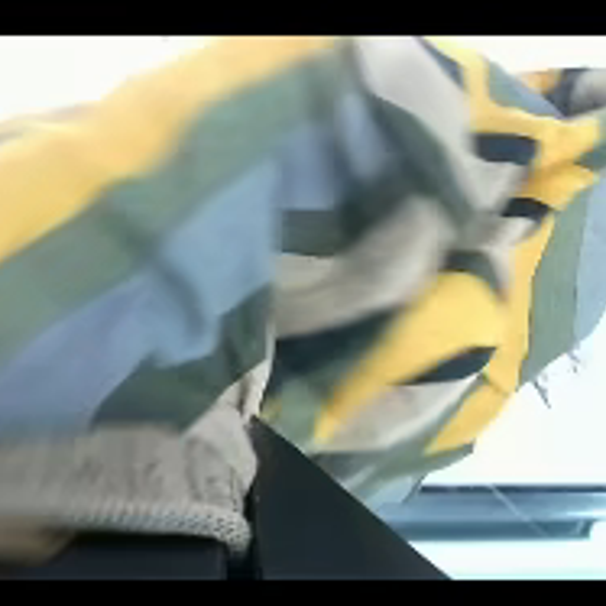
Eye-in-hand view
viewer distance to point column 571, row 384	32.1 cm.
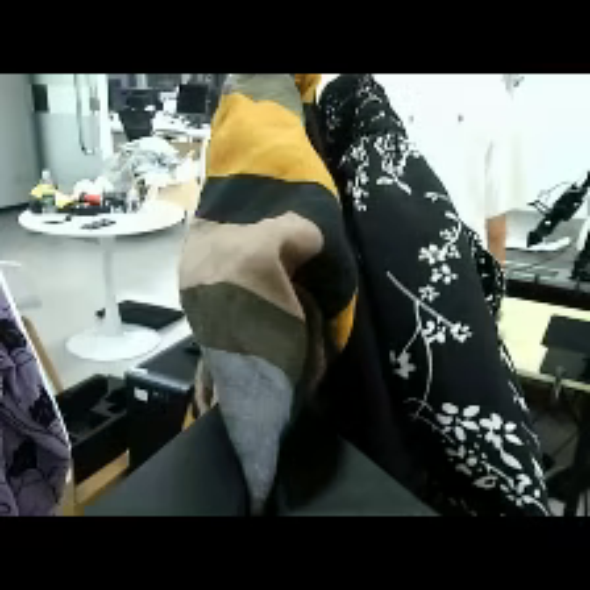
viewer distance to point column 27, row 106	555.8 cm.
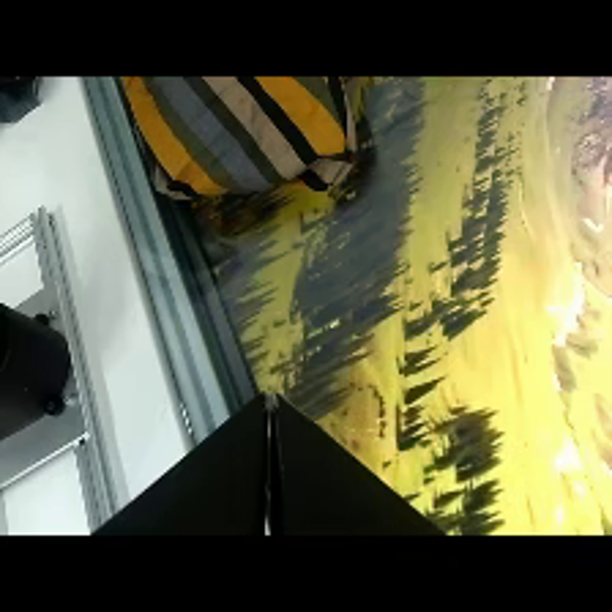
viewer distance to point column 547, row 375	41.4 cm.
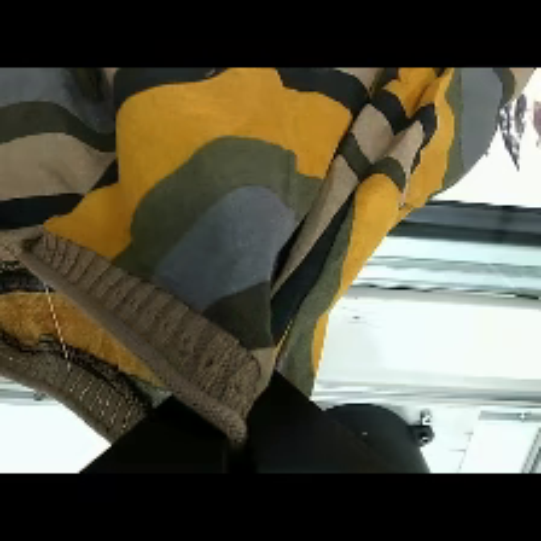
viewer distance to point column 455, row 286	39.4 cm.
